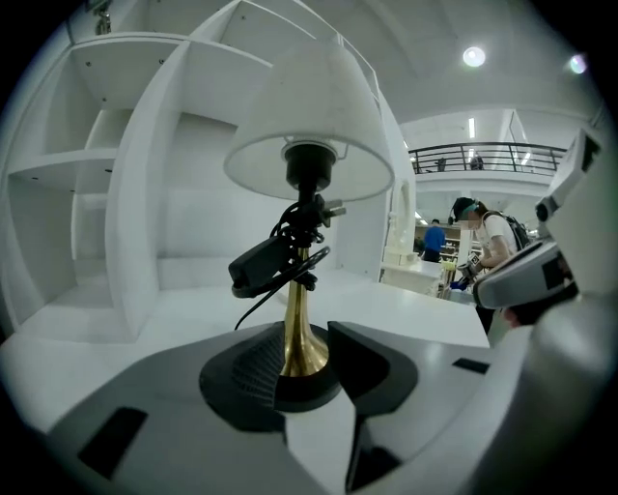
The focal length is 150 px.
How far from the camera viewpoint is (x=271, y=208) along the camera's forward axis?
19.10 inches

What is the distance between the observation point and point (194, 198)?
0.328 metres

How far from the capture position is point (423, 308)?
1.087ft

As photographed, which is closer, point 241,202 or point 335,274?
point 241,202

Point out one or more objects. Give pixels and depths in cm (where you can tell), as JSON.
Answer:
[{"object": "table lamp", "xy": [309, 145]}, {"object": "white table", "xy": [416, 304], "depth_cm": 36.1}]

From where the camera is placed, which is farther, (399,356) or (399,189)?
(399,189)

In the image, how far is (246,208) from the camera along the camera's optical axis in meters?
0.429

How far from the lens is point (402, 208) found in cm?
139.1

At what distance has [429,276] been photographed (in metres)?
0.774

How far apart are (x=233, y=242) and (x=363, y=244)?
1.638ft

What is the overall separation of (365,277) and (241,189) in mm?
569

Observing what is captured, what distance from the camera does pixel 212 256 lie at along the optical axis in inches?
14.81

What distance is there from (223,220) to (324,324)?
381mm

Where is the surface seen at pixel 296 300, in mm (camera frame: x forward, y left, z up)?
(137, 11, -52)

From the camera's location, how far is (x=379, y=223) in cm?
54.4

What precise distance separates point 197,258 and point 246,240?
156 mm

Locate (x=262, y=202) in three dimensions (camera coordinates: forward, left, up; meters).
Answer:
(0.461, 0.153, 0.147)

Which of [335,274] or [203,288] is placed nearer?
[203,288]
